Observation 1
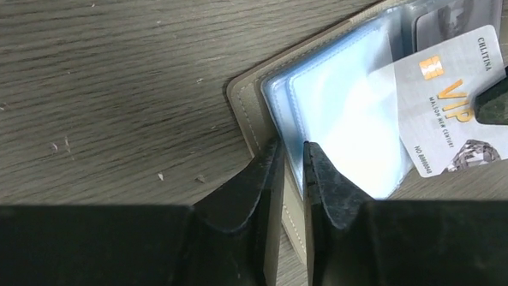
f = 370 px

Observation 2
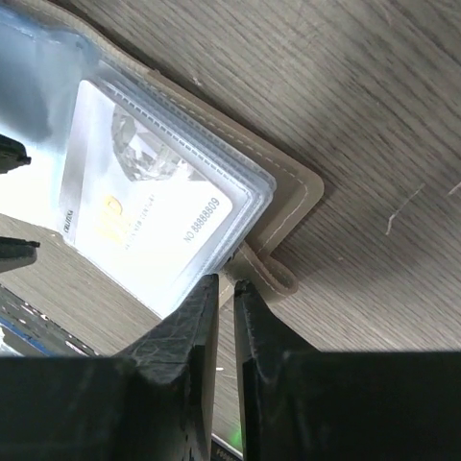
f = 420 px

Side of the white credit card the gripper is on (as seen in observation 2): right
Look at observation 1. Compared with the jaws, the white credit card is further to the right in the image.
